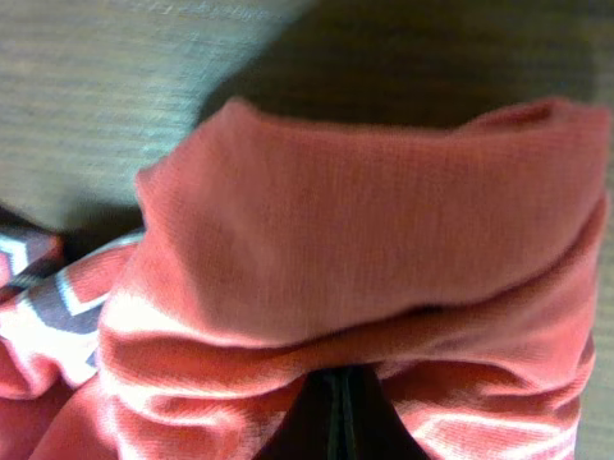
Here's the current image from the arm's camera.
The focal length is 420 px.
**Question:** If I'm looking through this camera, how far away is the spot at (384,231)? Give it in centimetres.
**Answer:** about 8 cm

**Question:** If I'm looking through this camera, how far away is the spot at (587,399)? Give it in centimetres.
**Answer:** about 12 cm

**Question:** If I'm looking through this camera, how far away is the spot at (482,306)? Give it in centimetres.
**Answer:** about 8 cm

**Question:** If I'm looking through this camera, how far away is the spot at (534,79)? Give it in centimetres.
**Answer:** about 8 cm

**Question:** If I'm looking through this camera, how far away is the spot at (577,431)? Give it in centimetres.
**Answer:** about 12 cm

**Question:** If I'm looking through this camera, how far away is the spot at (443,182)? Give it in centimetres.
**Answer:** about 7 cm

